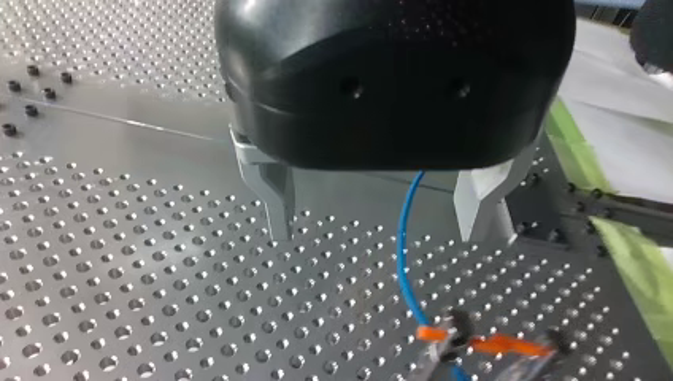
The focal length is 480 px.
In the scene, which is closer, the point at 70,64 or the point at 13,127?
the point at 13,127

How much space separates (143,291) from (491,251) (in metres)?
0.264

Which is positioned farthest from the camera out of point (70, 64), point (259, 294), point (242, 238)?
point (70, 64)

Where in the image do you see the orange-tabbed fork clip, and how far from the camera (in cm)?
(503, 343), 12.4 cm

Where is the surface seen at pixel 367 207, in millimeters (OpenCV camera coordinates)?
(21, 1, 404)

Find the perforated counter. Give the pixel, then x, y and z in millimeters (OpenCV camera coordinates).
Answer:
[119,278], at (-139, 46, 303)

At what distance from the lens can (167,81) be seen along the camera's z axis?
18.98 inches

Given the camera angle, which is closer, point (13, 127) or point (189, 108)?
point (13, 127)

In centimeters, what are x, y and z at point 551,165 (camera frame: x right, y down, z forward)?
(22.5, -4.3, 52.0)

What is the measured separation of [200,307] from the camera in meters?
0.300

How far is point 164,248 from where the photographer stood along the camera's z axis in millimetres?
327

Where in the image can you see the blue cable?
(402, 262)

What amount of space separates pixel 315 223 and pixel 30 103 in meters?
0.265

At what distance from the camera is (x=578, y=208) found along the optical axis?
468 millimetres

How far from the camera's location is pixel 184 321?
0.291 m

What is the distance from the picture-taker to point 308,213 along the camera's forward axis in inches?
15.17

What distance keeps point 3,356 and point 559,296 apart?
366 millimetres

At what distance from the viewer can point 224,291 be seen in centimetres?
31.2

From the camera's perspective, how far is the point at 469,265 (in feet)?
1.239

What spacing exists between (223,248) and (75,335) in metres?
0.106
